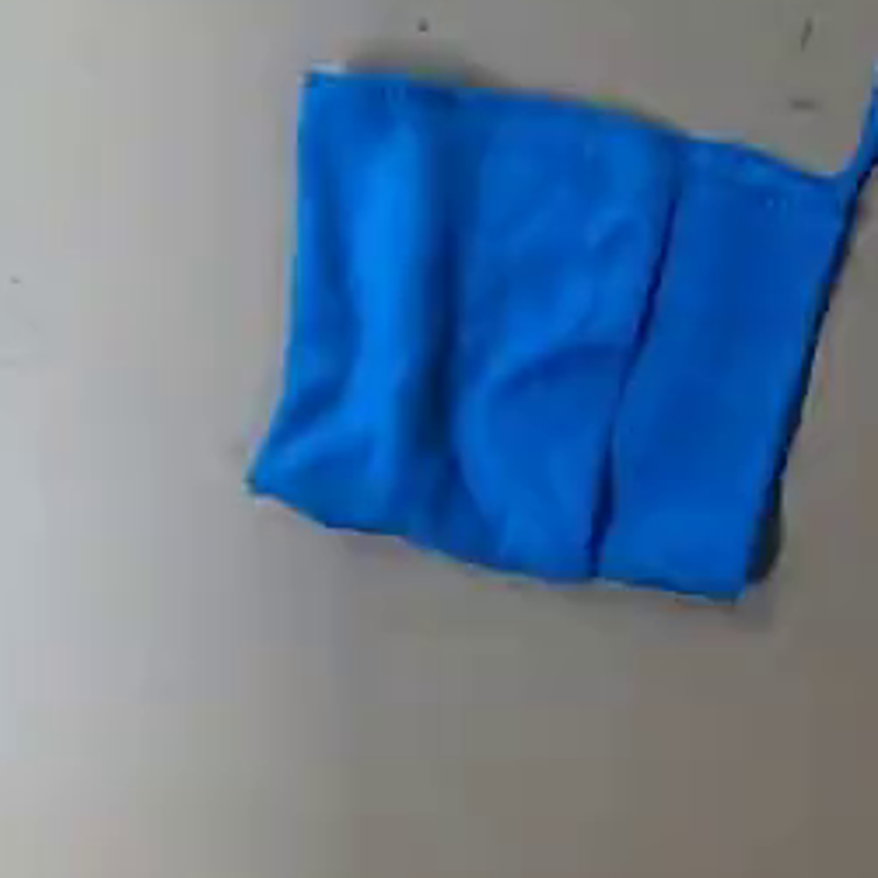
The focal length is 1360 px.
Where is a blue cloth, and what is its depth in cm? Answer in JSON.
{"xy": [557, 313], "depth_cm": 43.7}
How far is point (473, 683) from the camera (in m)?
0.48
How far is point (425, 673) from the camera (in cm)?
47.8
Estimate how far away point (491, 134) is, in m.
0.42
